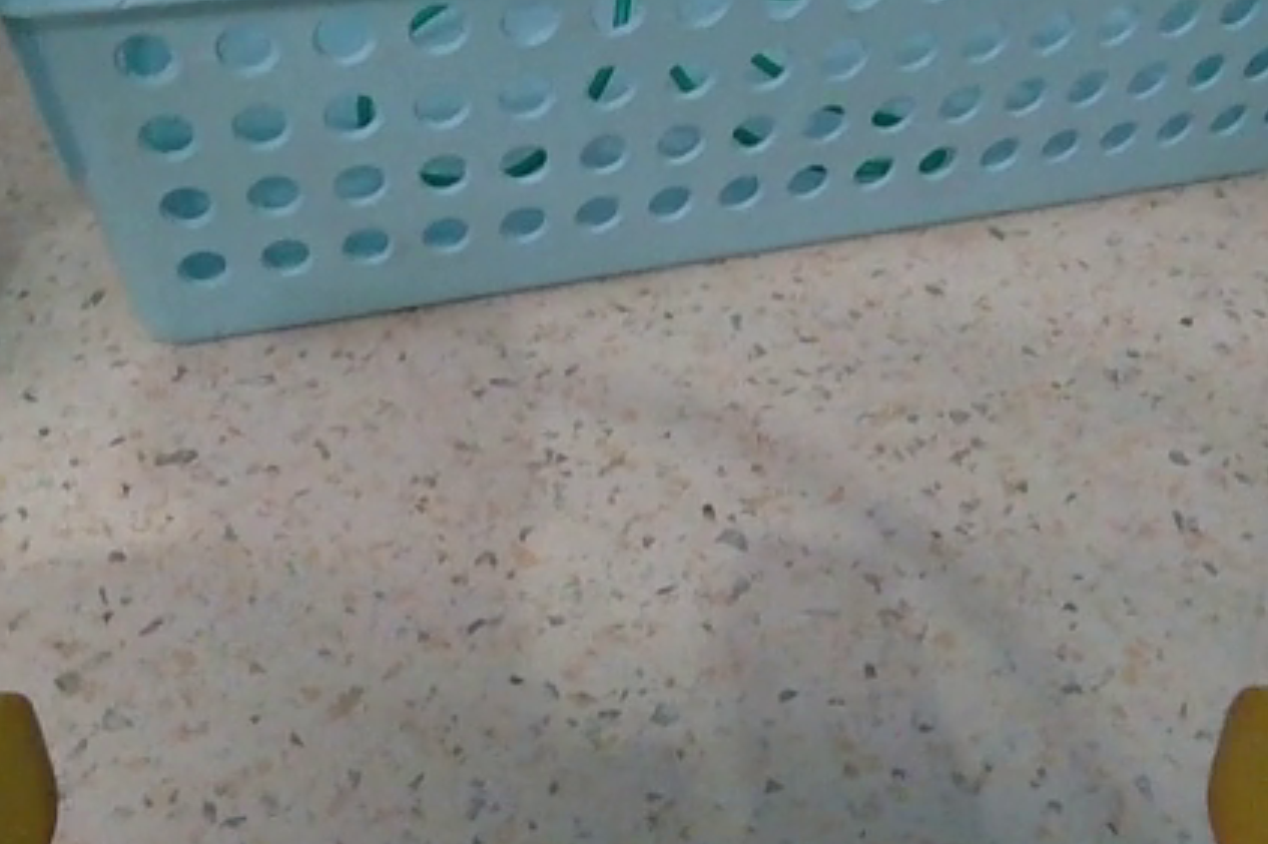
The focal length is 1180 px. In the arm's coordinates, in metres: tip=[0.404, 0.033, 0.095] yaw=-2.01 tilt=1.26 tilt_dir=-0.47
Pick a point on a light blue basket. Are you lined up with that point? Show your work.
Light blue basket: pixel (1059, 4)
Going straight down, the gripper lands: below the image
Offset right in the image: about 0.086 m
Offset up in the image: about 0.158 m
Image right, in the arm's axes = (cos(yaw), sin(yaw)) = (cos(-2.01), sin(-2.01)) = (-0.425, -0.905)
Image up, in the arm's axes = (-sin(yaw), cos(yaw)) = (0.905, -0.425)
Move = offset right * image right + offset up * image up = 0.086 * (-0.425, -0.905) + 0.158 * (0.905, -0.425) = (0.106, -0.145) m
Target = tip + move = (0.404, 0.033) + (0.106, -0.145) = (0.510, -0.112) m
Length of the move = sqrt(0.106^2 + (-0.145)^2) = 0.180 m
Lined up (within 0.02 m)? 0.180 >= 0.02, so no
